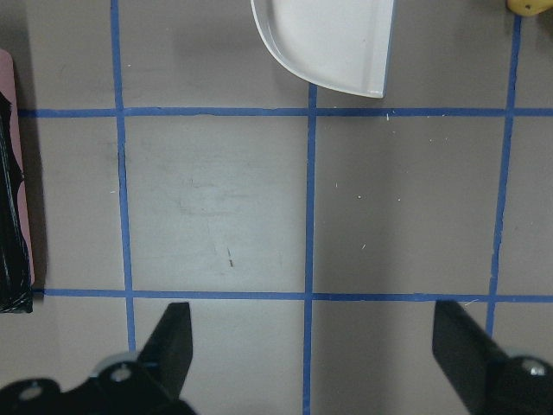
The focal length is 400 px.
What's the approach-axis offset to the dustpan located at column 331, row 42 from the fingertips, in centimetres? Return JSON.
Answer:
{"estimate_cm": 36.1}
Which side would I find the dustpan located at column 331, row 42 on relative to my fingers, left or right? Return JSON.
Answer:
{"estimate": "right"}
